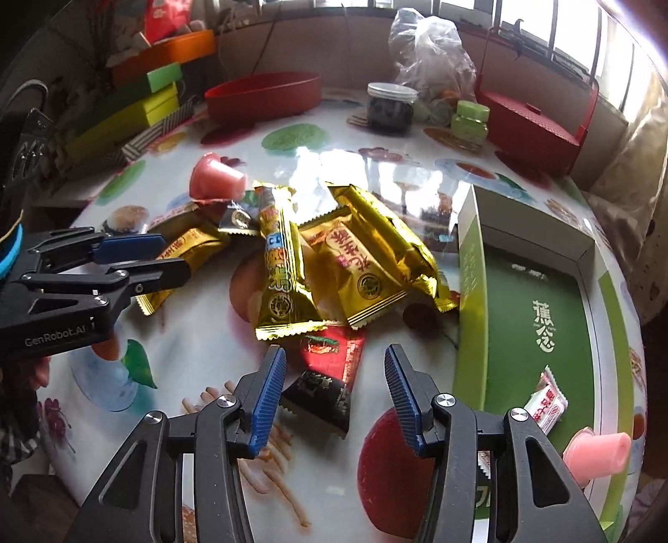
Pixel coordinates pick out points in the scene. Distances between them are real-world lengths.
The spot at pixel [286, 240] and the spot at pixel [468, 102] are 35 centimeters apart.
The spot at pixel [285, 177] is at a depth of 23 centimeters.
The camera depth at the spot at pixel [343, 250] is 15 centimeters.
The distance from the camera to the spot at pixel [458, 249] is 18 centimeters.
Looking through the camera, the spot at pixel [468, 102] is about 26 centimeters away.
